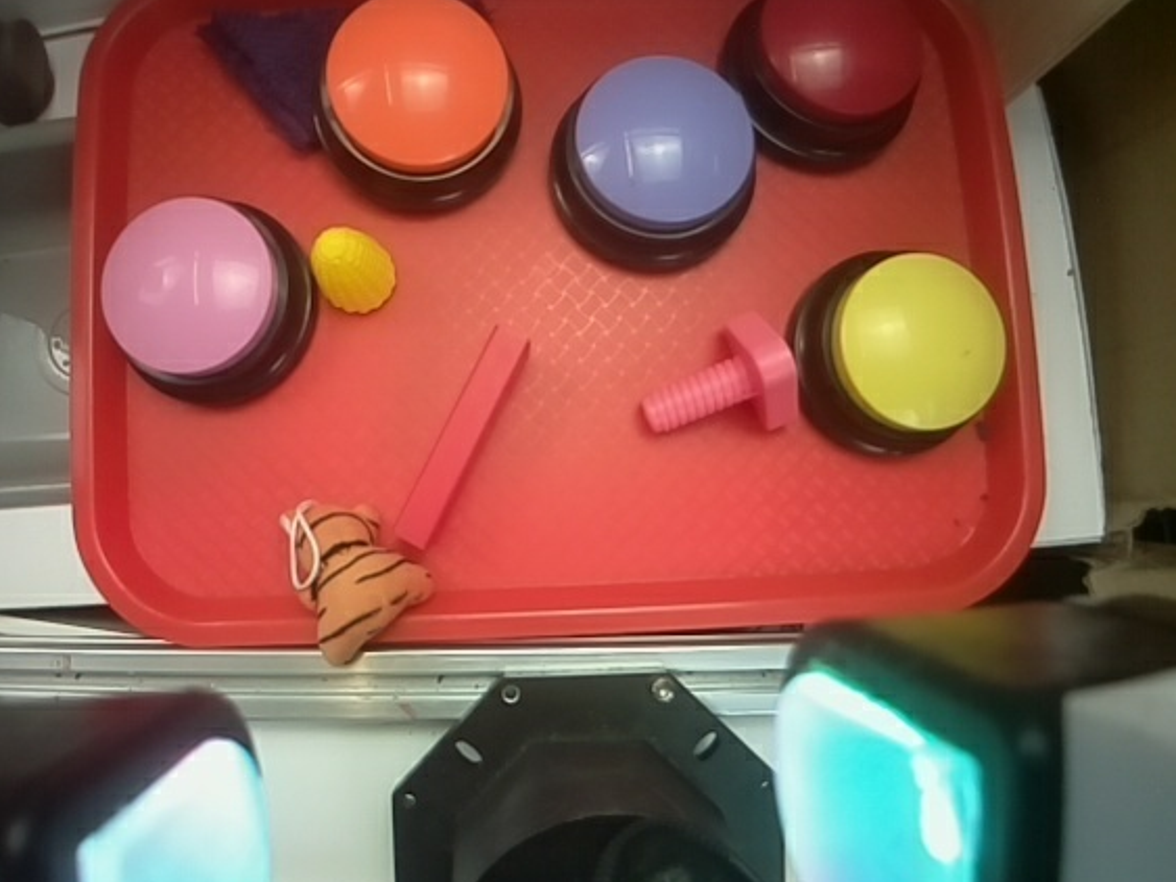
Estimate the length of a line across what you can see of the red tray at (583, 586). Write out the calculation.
True span: about 41.3 cm
Edges: (74, 311), (1028, 311)
Span in the image = 1028 - 74 = 954 px
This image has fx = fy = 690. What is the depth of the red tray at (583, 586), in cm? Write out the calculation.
Depth = focal length * true span / span in the image = 690 * 41.3 / 954 = 29.9 cm
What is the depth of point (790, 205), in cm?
30.2
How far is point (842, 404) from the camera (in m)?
0.278
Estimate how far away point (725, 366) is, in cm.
27.4
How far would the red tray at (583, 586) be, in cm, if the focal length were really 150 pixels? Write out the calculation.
Depth = focal length * true span / span in the image = 150 * 41.3 / 954 = 6.5 cm
